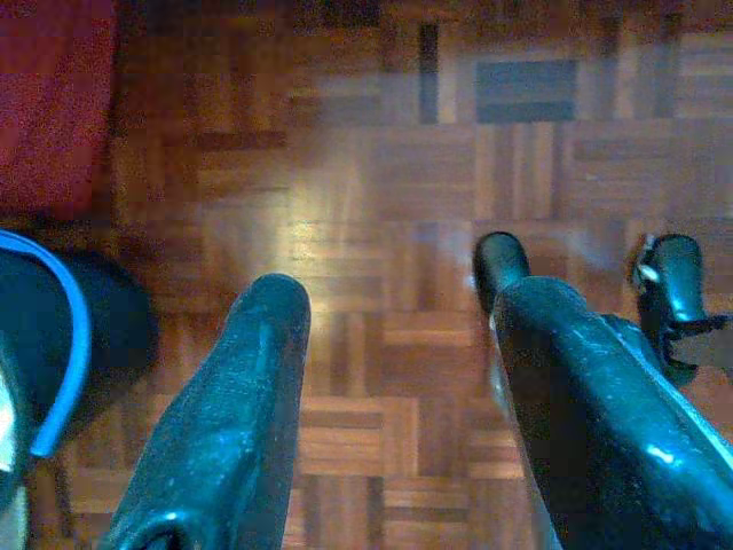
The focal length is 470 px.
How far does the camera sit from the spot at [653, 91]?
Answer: ~60.8 centimeters.
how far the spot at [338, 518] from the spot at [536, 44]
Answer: ~77.9 centimeters.
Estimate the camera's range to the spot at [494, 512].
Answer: ~72.6 centimeters.
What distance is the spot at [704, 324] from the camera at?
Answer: ~59.0 centimeters.
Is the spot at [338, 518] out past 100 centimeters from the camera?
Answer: No.
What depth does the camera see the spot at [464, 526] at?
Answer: ~73.6 centimeters.
